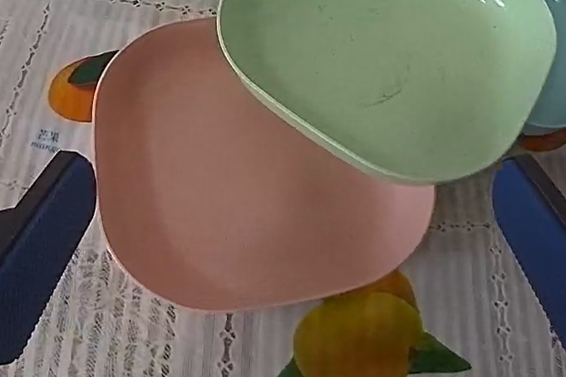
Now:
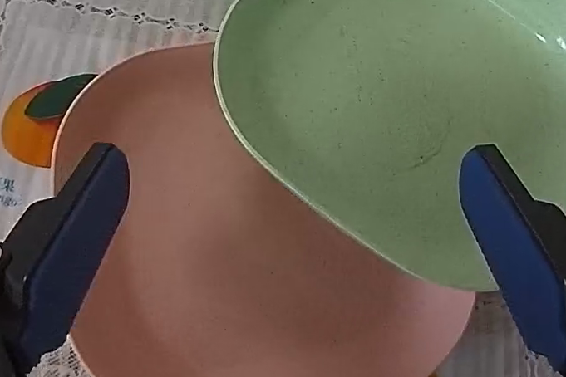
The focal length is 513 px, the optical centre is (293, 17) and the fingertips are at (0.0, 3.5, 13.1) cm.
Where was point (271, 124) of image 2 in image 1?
[266, 75]
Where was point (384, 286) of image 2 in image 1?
[359, 192]
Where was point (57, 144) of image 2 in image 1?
[95, 104]
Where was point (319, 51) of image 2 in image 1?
[301, 19]
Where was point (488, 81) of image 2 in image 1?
[441, 38]
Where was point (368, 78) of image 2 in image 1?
[341, 39]
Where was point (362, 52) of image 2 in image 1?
[336, 20]
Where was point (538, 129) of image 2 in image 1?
[482, 71]
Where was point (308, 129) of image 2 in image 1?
[295, 79]
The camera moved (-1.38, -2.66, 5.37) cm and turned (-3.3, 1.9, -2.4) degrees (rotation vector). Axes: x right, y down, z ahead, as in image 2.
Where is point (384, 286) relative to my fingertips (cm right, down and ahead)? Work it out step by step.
In image 1: (359, 192)
Lens distortion: too large to triangulate
Estimated depth ≈ 16.5 cm
Right of the camera ≈ 3.3 cm
Down from the camera ≈ 9.8 cm
From the fingertips = (right, down, depth) − fingertips = (3.3, 9.8, 16.5) − (0.0, 3.5, 13.1) = (3.3, 6.3, 3.4) cm
Is that point where the fingertips would close? no
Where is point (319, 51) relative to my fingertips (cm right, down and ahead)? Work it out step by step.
In image 1: (301, 19)
Lens distortion: small
Without the rotation = (301, 19) rotated by (3.3, -1.9, 2.4) degrees = (285, -11)
Parallax in y = -11 − 51 = -62 px
Pixels from centre = -11 − 17 = -28 px
Depth = (focal length × move down − pixels from centre × move ahead) / parallax = (513 × (-2.66) − (-28) × 5.37) / (-62) = (-1364.58 − (-150.36)) / (-62) = -1214.22 / (-62) = 19.6 cm
Right of the camera = (x − centre x) × depth / focal length = (319 − 293) × 19.6 / 513 = 1.0 cm
Down from the camera = (y − centre y) × depth / focal length = (51 − 17) × 19.6 / 513 = 1.3 cm
From the fingertips = (right, down, depth) − fingertips = (1.0, 1.3, 19.6) − (0.0, 3.5, 13.1) = (1.0, -2.2, 6.5) cm
Is that point where the fingertips would close? no
